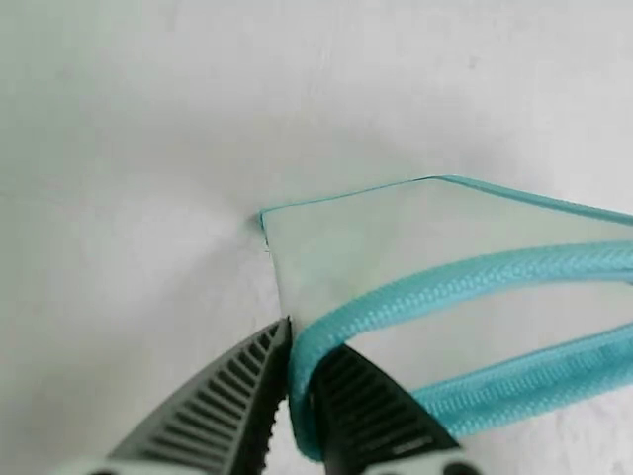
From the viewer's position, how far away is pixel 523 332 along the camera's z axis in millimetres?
259

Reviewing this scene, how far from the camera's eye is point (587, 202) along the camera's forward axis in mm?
304

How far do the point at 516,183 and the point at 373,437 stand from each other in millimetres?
258

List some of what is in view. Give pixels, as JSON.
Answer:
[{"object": "teal zipper tape", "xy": [445, 282]}]

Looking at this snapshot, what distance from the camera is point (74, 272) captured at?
284mm

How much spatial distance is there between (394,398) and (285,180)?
21.4 cm

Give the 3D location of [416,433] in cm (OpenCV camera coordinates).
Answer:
(2.0, 3.8, 8.9)

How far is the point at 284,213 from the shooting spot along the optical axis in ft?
0.926

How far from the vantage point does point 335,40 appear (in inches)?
12.02

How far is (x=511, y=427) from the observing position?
0.967 feet

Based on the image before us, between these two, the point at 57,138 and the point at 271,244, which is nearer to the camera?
the point at 271,244

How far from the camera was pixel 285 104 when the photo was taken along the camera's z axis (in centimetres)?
30.0

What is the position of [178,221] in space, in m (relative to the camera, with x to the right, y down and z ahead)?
(-0.090, -0.013, 0.290)

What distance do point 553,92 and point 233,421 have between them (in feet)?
1.027

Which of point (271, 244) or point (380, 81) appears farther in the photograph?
point (380, 81)

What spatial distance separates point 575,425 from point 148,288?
0.293m

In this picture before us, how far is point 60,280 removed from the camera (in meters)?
0.283
